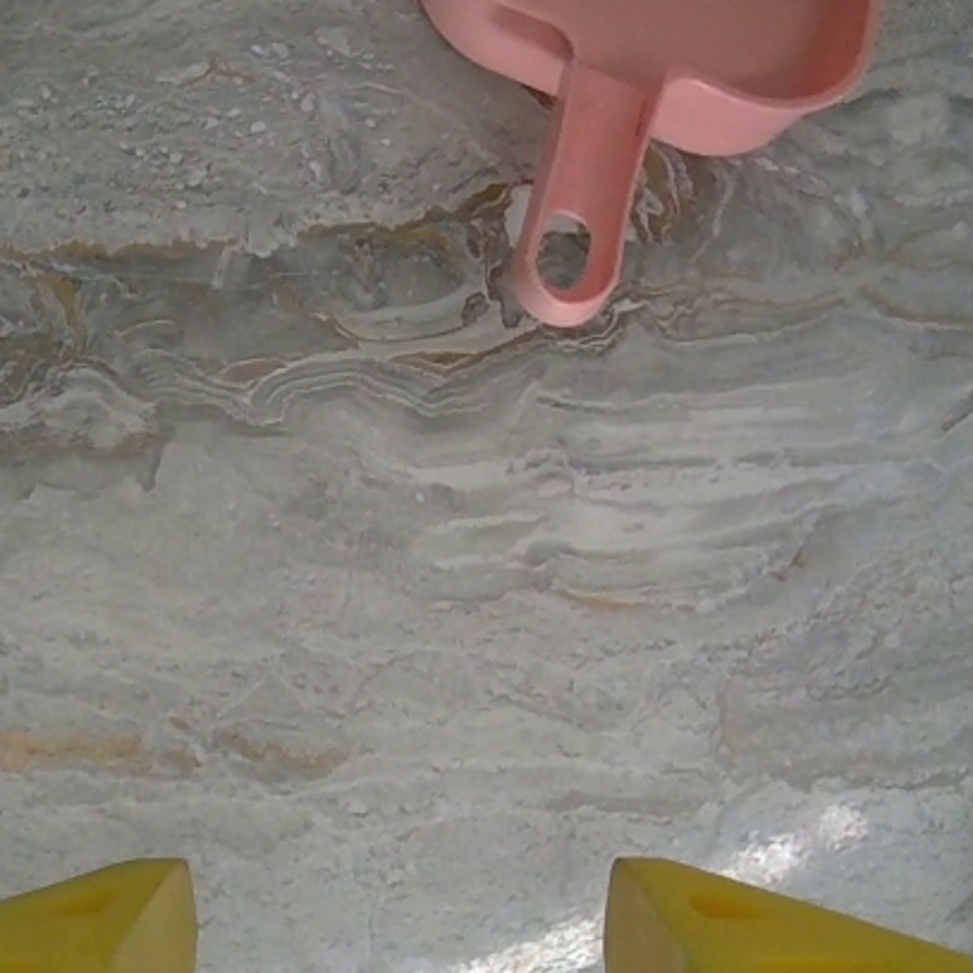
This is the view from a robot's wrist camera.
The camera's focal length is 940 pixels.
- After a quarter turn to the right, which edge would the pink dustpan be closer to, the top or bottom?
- Bottom
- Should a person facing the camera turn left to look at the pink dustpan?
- Yes
